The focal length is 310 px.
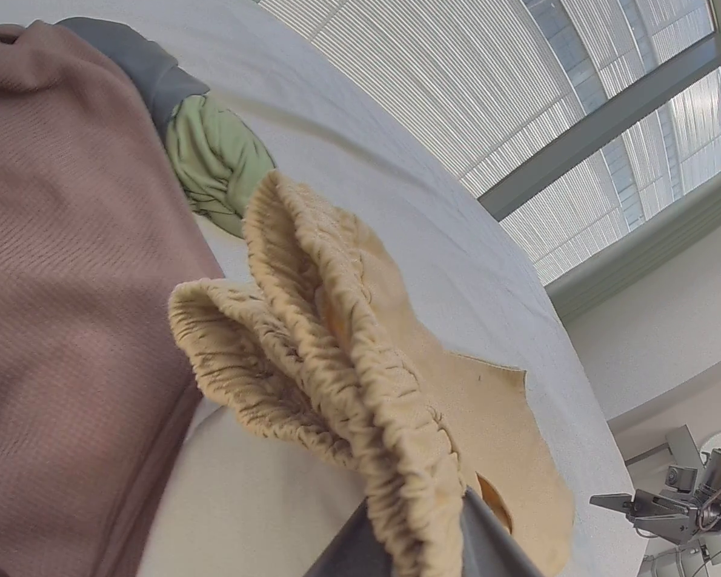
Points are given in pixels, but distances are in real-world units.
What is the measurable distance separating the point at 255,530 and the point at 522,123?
5.185ft

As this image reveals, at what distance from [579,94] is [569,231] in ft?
2.547

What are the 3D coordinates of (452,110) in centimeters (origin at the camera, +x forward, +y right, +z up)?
(117.9, 35.6, 74.8)

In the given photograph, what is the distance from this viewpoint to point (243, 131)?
0.800ft

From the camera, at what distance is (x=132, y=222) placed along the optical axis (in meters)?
0.142

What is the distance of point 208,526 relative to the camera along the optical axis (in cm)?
11.6

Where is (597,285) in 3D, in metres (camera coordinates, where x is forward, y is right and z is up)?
(1.636, 1.483, 0.052)

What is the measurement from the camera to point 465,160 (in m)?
1.360

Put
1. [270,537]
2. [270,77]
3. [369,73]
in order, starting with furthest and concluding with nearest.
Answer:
[369,73], [270,77], [270,537]

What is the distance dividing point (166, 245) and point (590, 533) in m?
0.639

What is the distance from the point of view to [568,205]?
4.698 feet

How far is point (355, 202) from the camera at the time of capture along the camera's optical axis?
1.325 feet

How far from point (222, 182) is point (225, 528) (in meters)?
0.219

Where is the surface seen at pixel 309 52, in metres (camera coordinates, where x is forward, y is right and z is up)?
(0.754, -0.156, 0.636)

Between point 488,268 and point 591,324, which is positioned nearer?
point 488,268

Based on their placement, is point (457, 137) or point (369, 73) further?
point (457, 137)

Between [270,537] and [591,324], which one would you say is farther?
[591,324]

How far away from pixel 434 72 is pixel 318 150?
96.9 centimetres

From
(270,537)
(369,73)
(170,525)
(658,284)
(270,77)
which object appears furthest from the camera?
(658,284)

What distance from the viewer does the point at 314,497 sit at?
157mm

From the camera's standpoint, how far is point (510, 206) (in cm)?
139.2

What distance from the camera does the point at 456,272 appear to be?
522mm

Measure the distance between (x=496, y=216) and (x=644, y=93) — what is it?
3.133 feet
